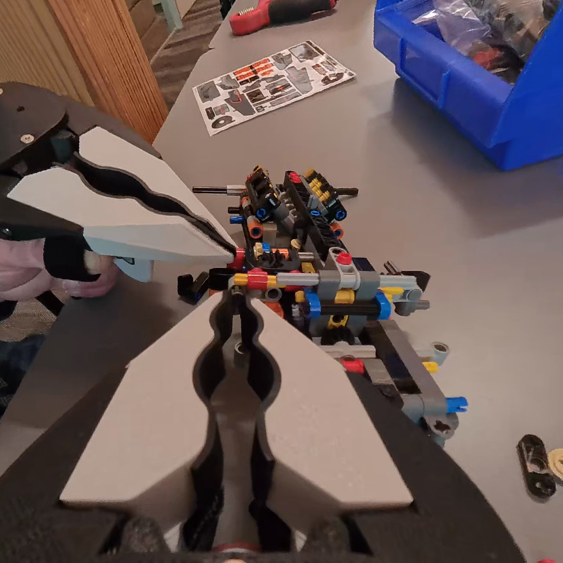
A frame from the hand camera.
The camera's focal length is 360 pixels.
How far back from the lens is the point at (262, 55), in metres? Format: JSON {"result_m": 0.526}
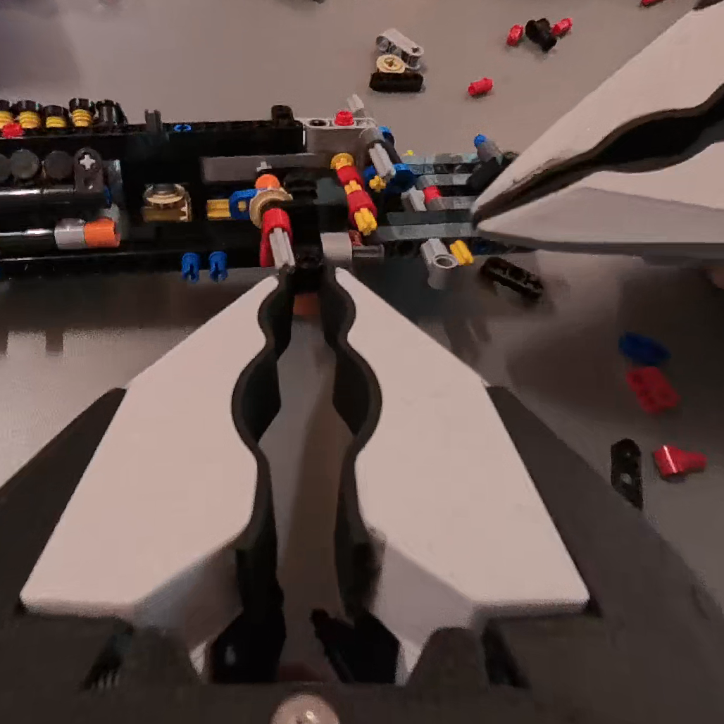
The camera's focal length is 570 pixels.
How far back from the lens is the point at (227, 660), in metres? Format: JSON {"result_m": 0.145}
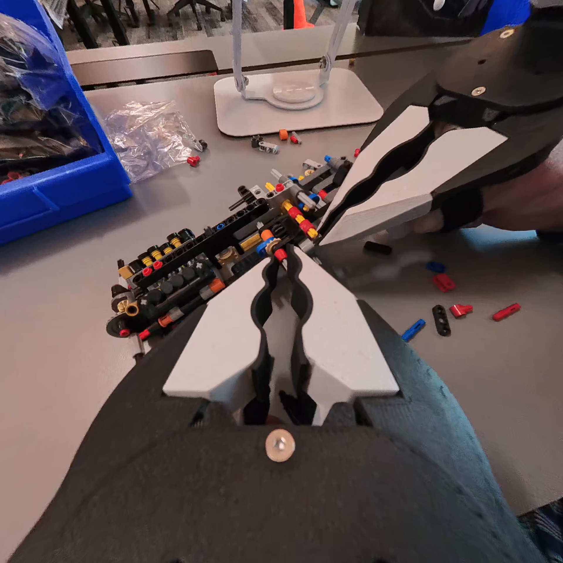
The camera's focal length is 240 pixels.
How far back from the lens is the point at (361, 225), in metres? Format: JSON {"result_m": 0.139}
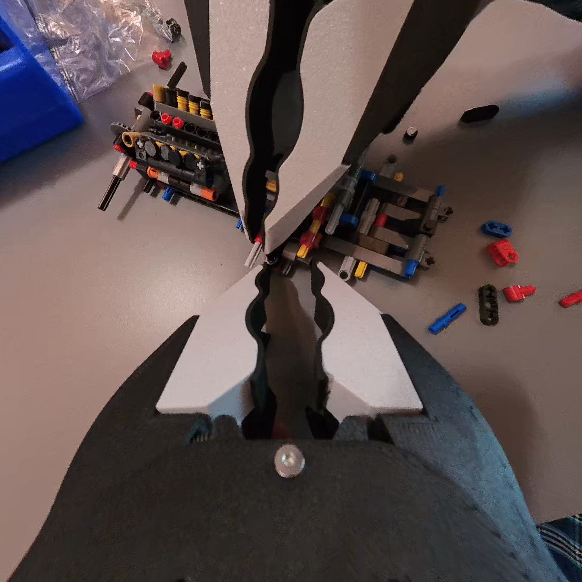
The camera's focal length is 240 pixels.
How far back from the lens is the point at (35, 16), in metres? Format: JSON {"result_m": 0.211}
